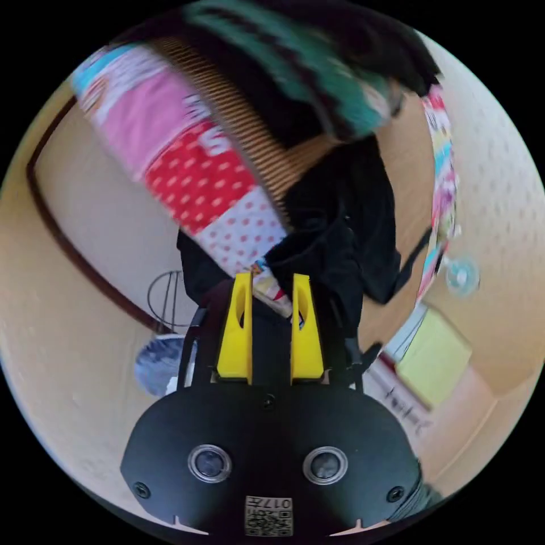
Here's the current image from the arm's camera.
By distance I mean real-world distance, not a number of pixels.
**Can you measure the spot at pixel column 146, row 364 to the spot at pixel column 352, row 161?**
About 0.981 m, straight-line.

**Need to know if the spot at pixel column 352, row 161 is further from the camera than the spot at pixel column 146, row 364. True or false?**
False.

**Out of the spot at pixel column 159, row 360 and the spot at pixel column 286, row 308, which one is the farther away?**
The spot at pixel column 159, row 360 is more distant.

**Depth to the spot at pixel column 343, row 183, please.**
0.281 m.

